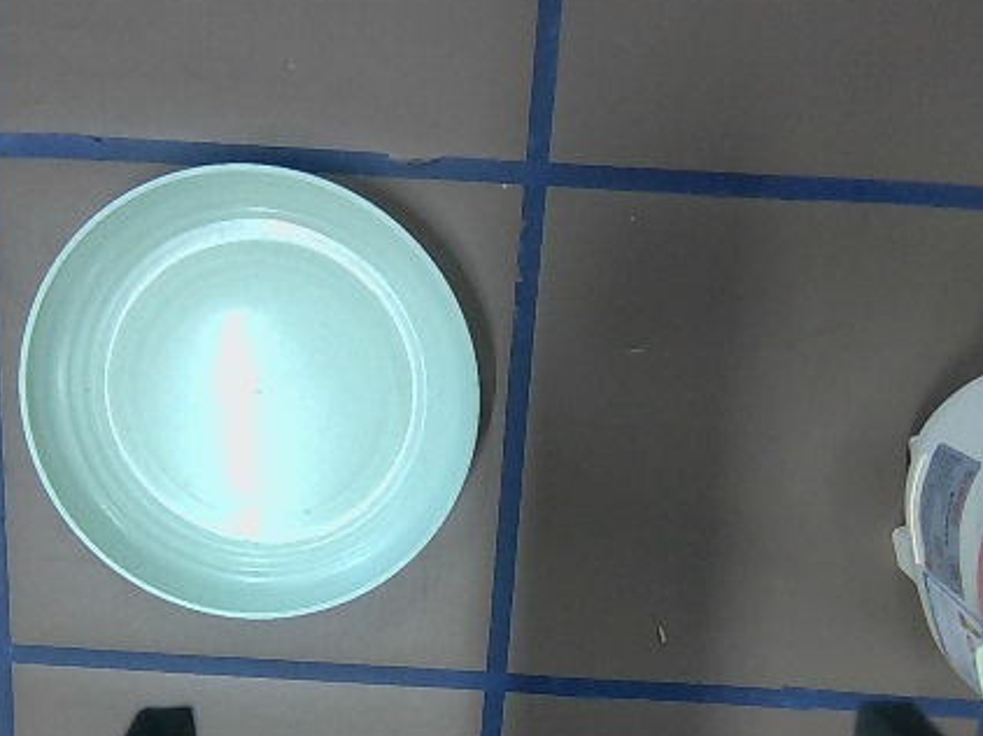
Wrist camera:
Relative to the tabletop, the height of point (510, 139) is 0.0 cm.
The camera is 48.7 cm above the tabletop.
